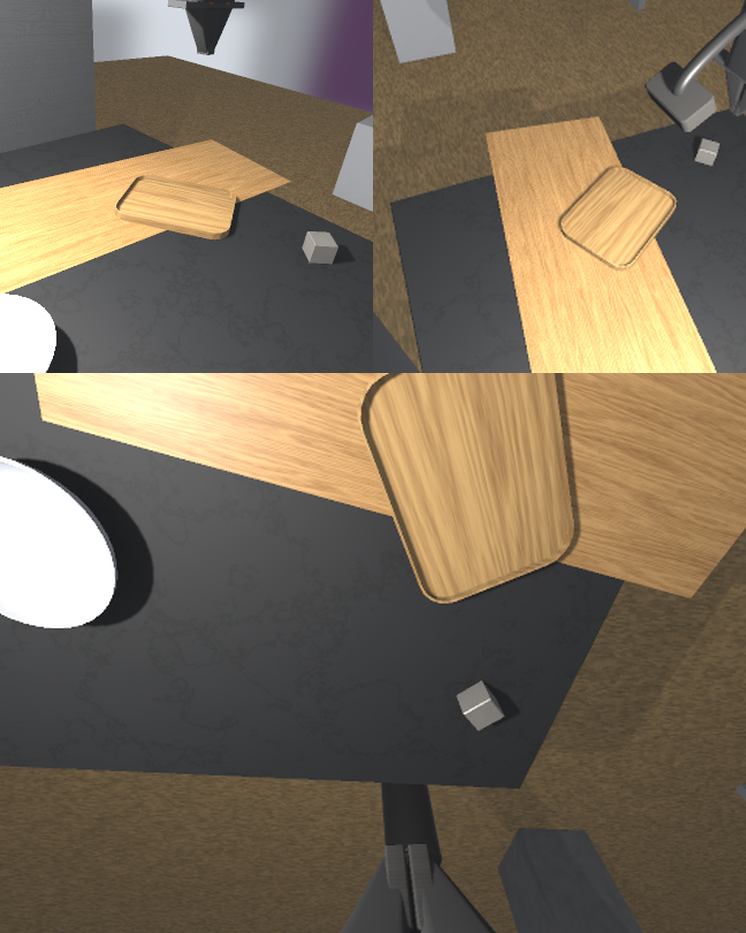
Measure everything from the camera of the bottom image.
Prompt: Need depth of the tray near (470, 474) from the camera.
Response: 30.4 centimetres.

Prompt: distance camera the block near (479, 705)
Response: 39.9 centimetres.

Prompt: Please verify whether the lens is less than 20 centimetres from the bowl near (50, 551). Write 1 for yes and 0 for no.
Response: 0

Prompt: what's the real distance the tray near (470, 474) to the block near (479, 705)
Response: 22.9 centimetres.

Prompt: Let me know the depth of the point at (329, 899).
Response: 245.3 centimetres.

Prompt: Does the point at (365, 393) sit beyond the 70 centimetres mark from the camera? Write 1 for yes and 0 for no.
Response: 0

